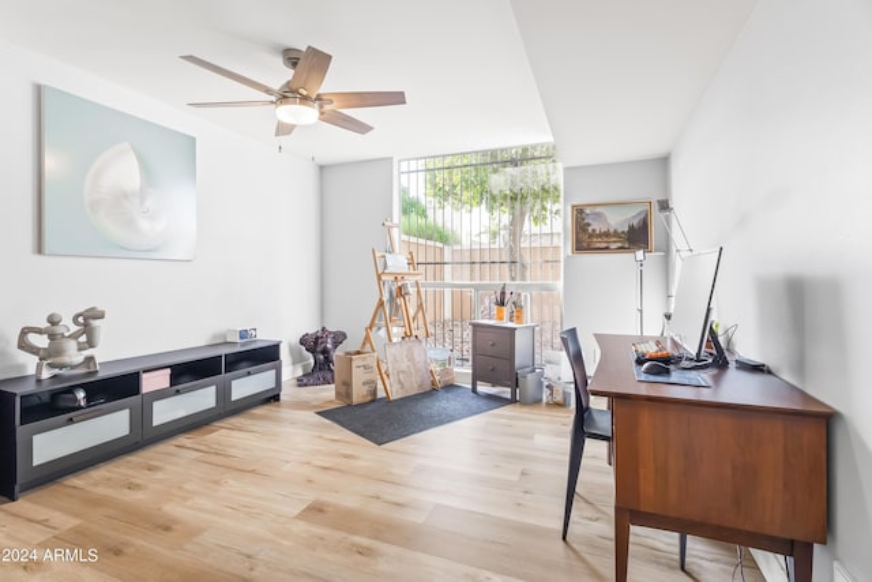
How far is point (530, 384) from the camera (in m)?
3.998
